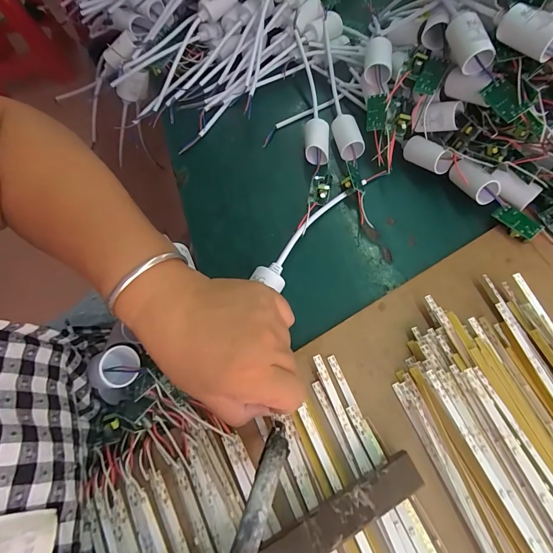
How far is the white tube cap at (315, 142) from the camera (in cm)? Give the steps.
Endpoints: (317, 117), (317, 166)
True span ~ 5.4 cm
Span in pixels = 166 - 117 = 49 px
Focal length ~ 330 px
Distance from the camera = focal length * true span / span in pixels = 330 * 5.4 / 49 = 36.4 cm
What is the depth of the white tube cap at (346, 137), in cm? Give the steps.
Endpoints: (339, 114), (356, 159)
True span ~ 5.3 cm
Span in pixels = sqrt((356 - 339)**2 + (159 - 114)**2) = 48 px
Distance from the camera = focal length * true span / span in pixels = 330 * 5.3 / 48 = 36.4 cm
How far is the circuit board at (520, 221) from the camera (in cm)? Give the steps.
Endpoints: (495, 208), (534, 237)
True span ~ 4.5 cm
Span in pixels = sqrt((534 - 495)**2 + (237 - 208)**2) = 49 px
Distance from the camera = focal length * true span / span in pixels = 330 * 4.5 / 49 = 30.3 cm
